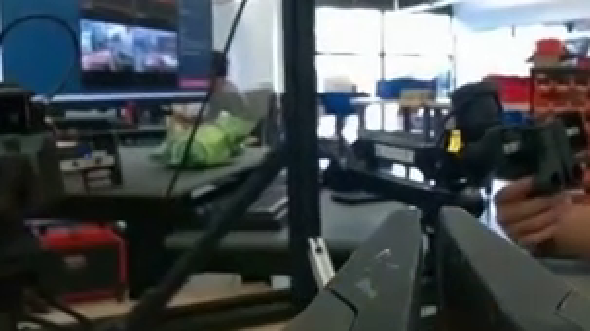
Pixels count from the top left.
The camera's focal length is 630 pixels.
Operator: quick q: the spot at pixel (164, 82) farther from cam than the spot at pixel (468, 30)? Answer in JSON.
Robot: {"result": false}
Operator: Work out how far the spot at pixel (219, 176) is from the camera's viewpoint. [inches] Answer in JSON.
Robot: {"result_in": 46.0}
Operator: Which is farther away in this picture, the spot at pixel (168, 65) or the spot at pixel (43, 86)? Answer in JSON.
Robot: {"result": "spot at pixel (168, 65)"}
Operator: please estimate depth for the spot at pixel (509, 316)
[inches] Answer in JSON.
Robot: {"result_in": 2.6}
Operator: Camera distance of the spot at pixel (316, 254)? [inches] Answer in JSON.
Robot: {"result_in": 33.0}
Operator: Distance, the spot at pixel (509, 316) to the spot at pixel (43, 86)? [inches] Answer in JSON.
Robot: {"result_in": 46.8}
